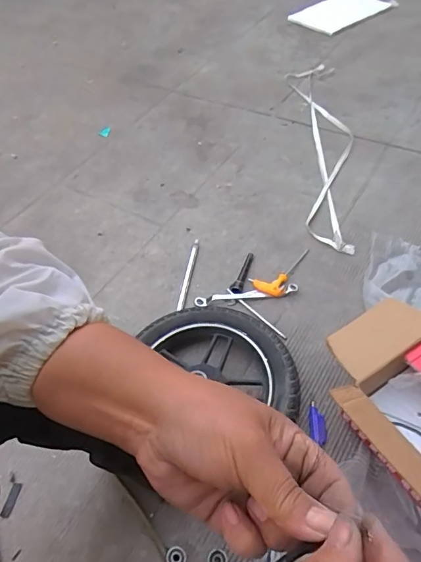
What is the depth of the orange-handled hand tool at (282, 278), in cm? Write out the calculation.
Opposite edges: (248, 280), (308, 250)
Real size across the line of sight: about 16.2 cm
Size in the image = sqrt((308 - 248)^2 + (280 - 250)^2) = 67 px
Focal length: about 440 px
Depth = focal length * real size / size in the image = 440 * 16.2 / 67 = 106.4 cm
